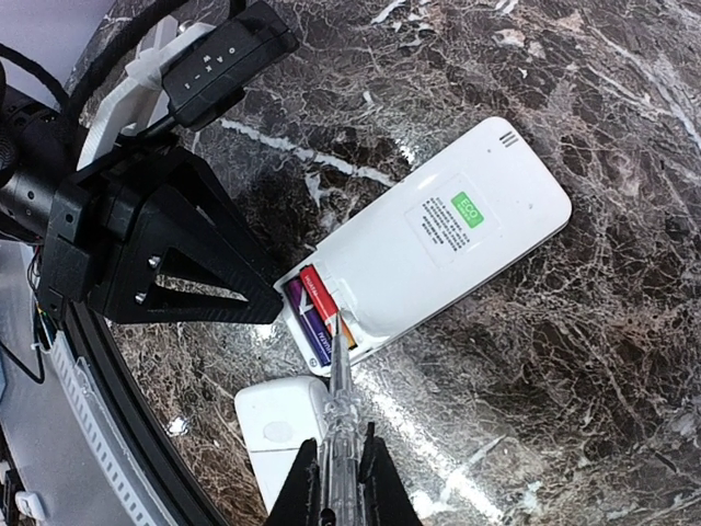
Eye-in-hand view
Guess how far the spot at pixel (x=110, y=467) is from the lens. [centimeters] 26.5 cm or so.
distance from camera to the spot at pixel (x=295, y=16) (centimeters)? That's 21.2 cm.
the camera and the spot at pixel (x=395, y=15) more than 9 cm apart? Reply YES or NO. YES
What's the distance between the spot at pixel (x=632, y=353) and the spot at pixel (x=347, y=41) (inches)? It's about 8.5 in.
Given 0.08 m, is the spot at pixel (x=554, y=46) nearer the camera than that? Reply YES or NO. NO
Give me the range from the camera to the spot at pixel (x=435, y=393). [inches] Somewhere near 6.3 in.
